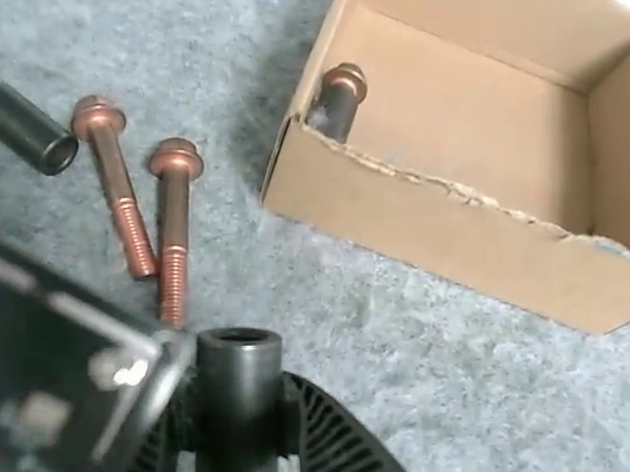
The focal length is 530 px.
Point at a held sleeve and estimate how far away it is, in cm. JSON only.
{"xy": [237, 444], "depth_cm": 11.2}
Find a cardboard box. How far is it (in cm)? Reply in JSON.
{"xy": [428, 231], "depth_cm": 18.9}
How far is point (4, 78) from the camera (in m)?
0.209
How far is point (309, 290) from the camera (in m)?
0.195
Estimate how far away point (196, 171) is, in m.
0.202
